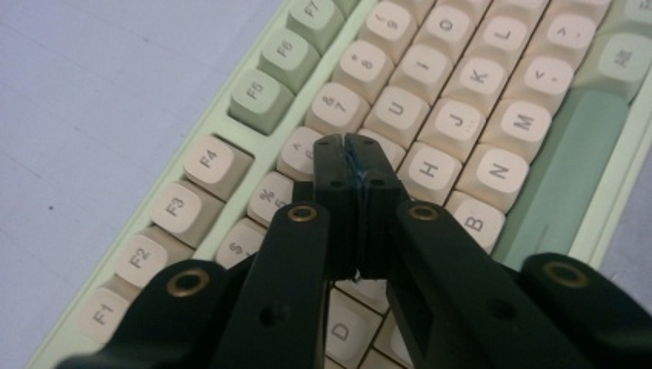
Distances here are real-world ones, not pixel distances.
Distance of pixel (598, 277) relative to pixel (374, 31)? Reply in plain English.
Measured point to point, pixel (374, 31) and pixel (598, 277) are 9.8 centimeters apart.
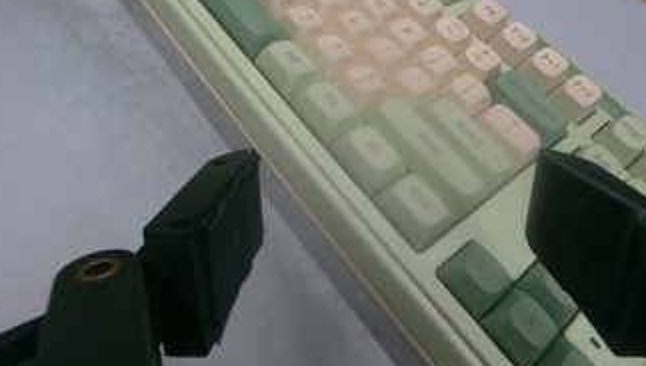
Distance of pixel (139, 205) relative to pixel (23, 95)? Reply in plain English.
Measured point to point, pixel (23, 95) and pixel (139, 205) are 6.1 centimeters apart.
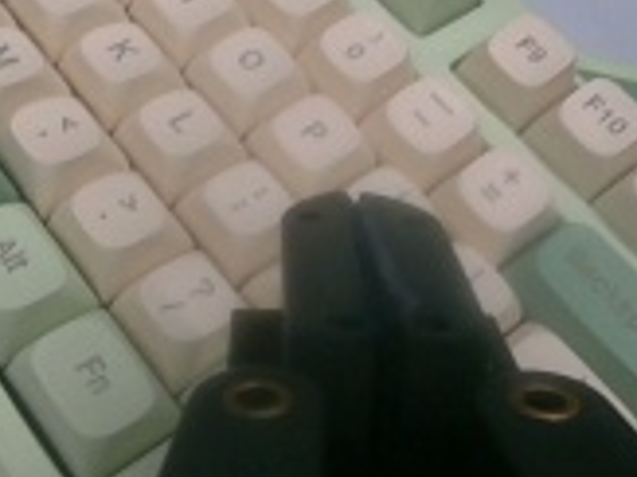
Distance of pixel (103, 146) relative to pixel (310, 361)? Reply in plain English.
Measured point to point, pixel (310, 361) and pixel (103, 146) are 7.7 centimeters apart.
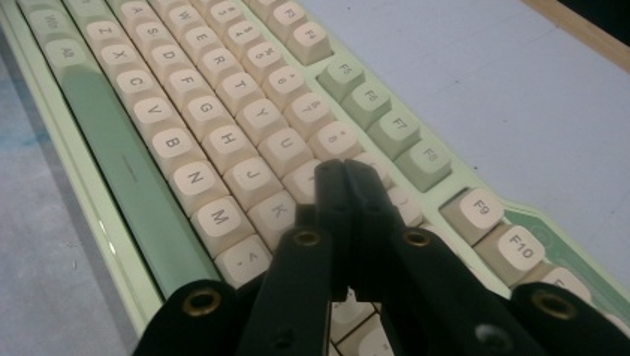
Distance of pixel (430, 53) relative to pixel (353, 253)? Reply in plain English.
Measured point to point, pixel (353, 253) and pixel (430, 53) are 20.6 centimeters apart.
